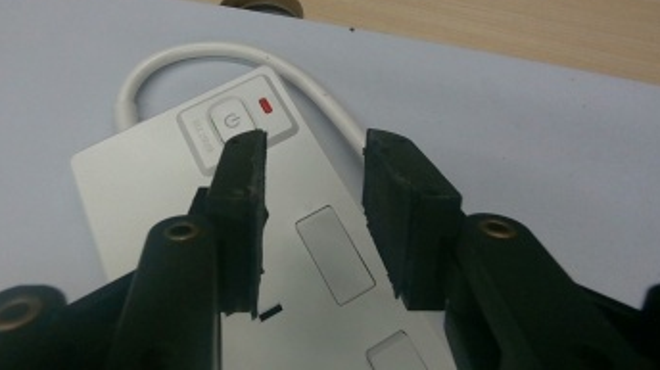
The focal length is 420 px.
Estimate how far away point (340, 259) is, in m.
0.132
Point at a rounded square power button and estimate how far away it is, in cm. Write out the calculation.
Position in the image: (231, 117)
Endpoints: (215, 126), (246, 111)
Size in pixels = √((246 - 215)² + (126 - 111)²) = 34 px
Actual size ≈ 1.3 cm
Distance from the camera = focal length × actual size / size in pixels = 420 × 1.3 / 34 = 16.1 cm
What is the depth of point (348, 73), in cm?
19.0
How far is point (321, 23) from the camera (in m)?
0.202
